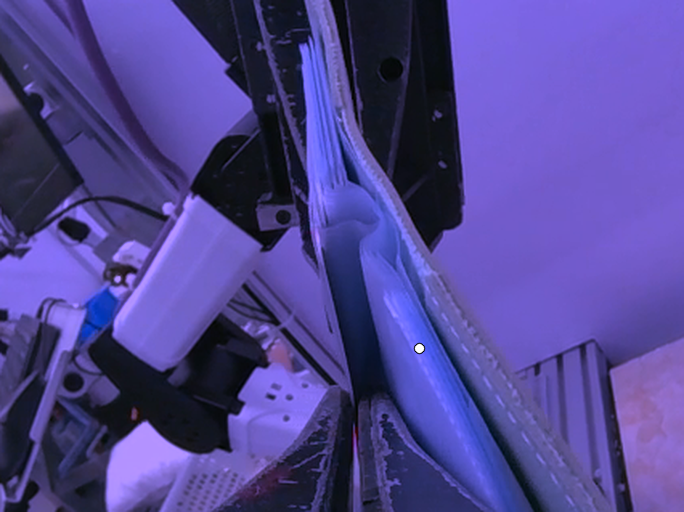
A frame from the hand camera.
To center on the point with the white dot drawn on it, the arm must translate right.
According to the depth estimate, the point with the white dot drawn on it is 111 mm from the camera.
